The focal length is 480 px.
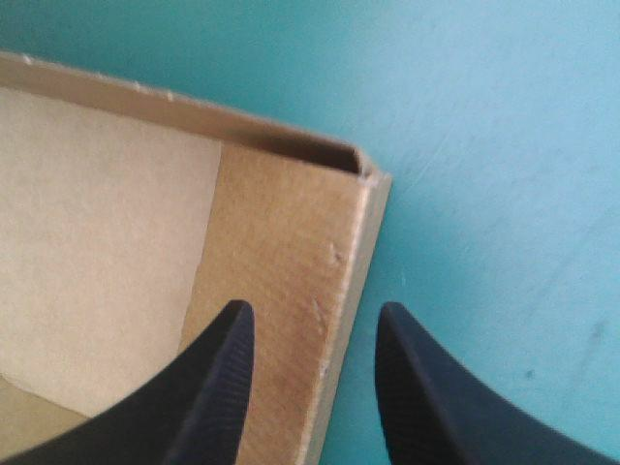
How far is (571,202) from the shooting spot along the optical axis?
23.1cm

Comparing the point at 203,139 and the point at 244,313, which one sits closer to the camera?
the point at 244,313

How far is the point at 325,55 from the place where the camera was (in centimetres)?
25.5

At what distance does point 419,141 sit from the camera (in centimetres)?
24.6

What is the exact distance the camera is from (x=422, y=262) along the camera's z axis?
0.815 ft

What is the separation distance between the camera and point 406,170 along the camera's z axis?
0.248 metres

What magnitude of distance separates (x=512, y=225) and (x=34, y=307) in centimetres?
28.2

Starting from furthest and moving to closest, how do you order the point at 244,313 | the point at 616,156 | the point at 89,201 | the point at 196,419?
the point at 89,201 > the point at 616,156 > the point at 244,313 > the point at 196,419

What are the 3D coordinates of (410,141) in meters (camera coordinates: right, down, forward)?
(0.052, -0.035, 0.247)

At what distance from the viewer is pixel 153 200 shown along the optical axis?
0.279 metres

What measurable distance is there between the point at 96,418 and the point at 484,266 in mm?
209

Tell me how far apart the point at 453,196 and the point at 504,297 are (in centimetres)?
5.6

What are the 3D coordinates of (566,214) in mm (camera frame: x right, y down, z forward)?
(124, 2, 232)

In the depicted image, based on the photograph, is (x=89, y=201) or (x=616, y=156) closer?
(x=616, y=156)

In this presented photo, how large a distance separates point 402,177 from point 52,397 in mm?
249

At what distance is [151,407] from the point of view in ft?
0.239

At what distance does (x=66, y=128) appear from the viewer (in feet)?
0.951

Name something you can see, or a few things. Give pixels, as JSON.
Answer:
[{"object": "box", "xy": [282, 243]}]
